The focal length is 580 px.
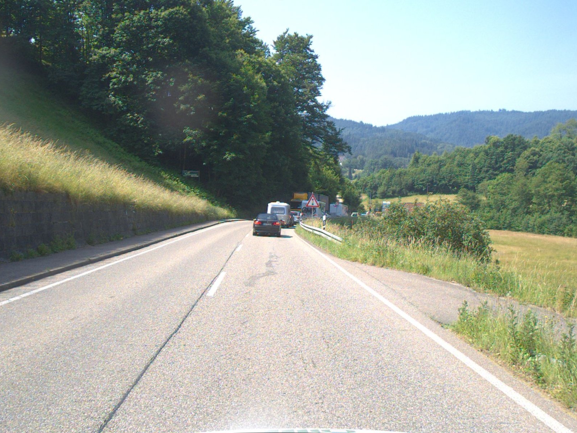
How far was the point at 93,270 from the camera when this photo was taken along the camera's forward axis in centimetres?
1386

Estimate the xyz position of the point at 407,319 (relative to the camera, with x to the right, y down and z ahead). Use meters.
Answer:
(1.74, 1.43, 8.55)

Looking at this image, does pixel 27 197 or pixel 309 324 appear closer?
pixel 309 324

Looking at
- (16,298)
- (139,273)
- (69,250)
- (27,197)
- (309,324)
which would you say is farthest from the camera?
(69,250)

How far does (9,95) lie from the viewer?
59.3 m

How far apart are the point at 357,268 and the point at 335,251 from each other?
507 centimetres

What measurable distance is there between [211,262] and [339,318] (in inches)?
344

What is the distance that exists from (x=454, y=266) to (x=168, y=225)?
2553 cm

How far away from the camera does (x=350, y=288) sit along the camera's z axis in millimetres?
11897

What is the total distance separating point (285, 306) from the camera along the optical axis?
939 centimetres

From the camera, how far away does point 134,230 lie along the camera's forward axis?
1108 inches

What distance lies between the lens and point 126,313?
27.9 feet

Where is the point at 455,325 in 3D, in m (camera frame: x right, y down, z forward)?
(2.20, 1.36, 7.71)

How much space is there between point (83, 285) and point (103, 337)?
472 centimetres

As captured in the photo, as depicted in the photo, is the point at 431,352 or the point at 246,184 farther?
the point at 246,184

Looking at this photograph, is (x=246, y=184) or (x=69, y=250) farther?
(x=246, y=184)

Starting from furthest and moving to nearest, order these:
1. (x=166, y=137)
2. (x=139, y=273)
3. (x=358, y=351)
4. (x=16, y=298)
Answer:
(x=166, y=137) > (x=139, y=273) > (x=16, y=298) > (x=358, y=351)

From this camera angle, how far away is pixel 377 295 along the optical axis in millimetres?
10942

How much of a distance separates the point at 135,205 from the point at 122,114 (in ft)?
144

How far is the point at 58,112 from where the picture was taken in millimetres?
68500

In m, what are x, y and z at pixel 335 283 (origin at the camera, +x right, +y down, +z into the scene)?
(1.03, 1.38, 12.59)

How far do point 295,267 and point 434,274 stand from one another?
12.2 feet

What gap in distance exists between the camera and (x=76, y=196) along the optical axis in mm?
20095
